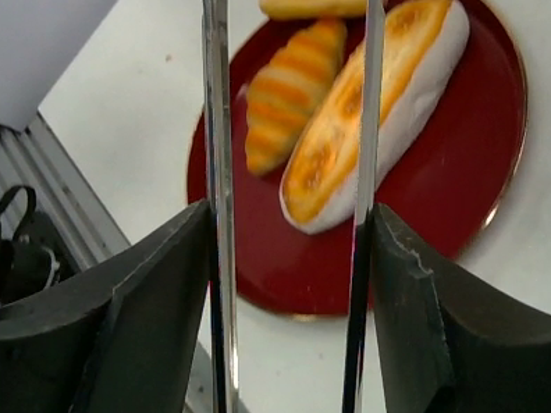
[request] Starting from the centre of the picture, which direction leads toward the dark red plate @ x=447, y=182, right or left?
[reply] right
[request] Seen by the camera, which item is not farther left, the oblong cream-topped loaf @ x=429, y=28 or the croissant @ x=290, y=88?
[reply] the oblong cream-topped loaf
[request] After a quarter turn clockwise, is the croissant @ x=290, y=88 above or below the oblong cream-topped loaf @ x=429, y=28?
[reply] above
